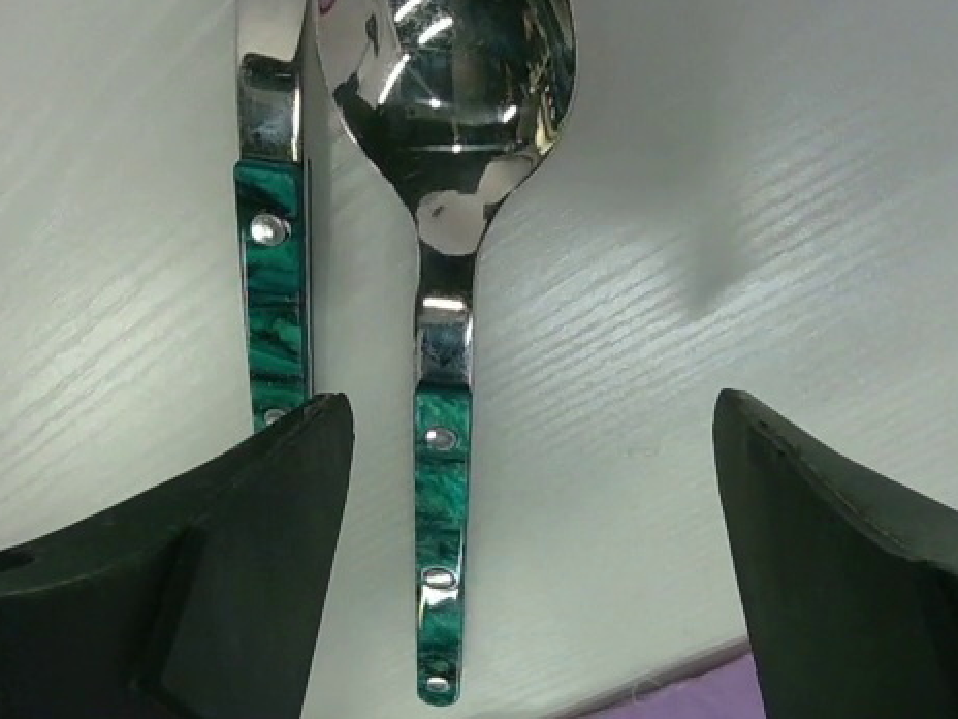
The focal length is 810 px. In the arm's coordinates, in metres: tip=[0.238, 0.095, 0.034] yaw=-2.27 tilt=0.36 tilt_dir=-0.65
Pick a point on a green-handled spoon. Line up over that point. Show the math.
Green-handled spoon: pixel (442, 23)
Where the gripper would land: (532, 351)
Offset right in the picture ≈ -0.012 m
Offset up in the picture ≈ 0.070 m
Picture right, in the arm's axes = (cos(yaw), sin(yaw)) = (cos(-2.27), sin(-2.27)) = (-0.644, -0.765)
Picture up, in the arm's axes = (-sin(yaw), cos(yaw)) = (0.765, -0.644)
Move = offset right × picture right + offset up × picture up = -0.012 × (-0.644, -0.765) + 0.070 × (0.765, -0.644) = (0.061, -0.036) m
Target = tip + move = (0.238, 0.095) + (0.061, -0.036) = (0.299, 0.059) m
Length of the move = √(0.061² + (-0.036)²) = 0.071 m
Lined up to begin with (within 0.02 m)? 0.071 ≥ 0.02, so no
